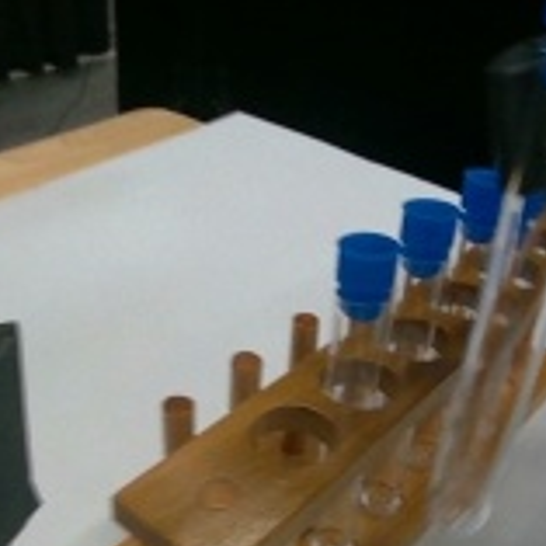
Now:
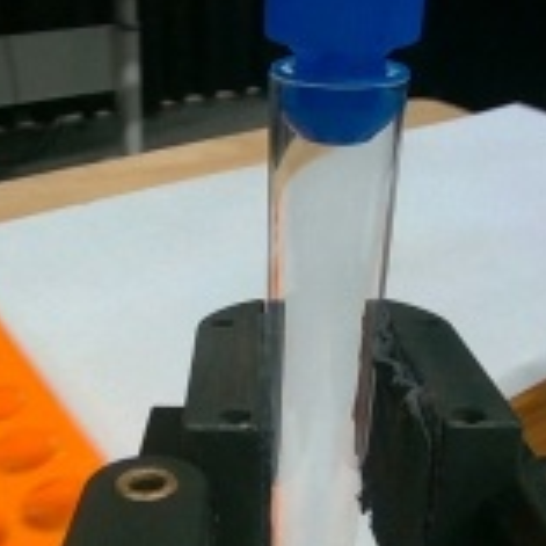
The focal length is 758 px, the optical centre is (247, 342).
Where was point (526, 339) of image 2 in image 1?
hidden
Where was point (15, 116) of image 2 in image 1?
out of view
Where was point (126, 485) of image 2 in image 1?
on the gripper
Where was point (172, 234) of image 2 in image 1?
out of view
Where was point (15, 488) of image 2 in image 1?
out of view
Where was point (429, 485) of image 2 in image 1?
on the gripper
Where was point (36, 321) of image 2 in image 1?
out of view
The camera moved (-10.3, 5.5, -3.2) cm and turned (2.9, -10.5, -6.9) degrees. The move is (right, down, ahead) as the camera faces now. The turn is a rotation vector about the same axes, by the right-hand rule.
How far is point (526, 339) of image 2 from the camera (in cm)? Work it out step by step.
Match in image 1: hidden, so can't triangulate
Depth by eye ≈ 34.6 cm
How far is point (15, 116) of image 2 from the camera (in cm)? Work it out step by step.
Match in image 1: out of view, so can't triangulate
Depth by eye ≈ 220.7 cm
